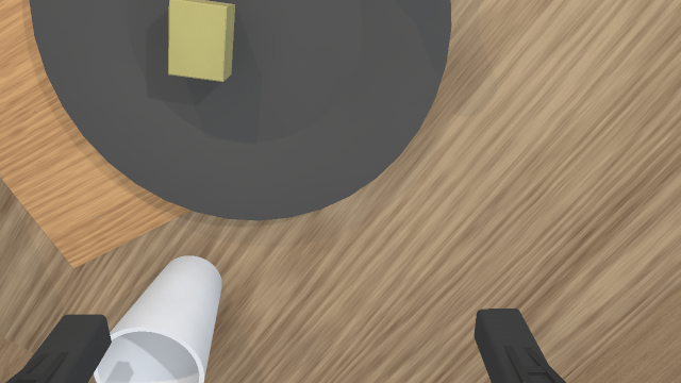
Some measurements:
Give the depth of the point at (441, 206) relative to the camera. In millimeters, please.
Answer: 387 mm
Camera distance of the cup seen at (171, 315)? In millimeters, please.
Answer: 320 mm
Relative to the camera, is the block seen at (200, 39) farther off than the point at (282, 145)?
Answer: no
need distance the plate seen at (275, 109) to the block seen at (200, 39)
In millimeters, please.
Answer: 67 mm
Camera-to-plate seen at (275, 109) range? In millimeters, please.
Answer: 354 mm
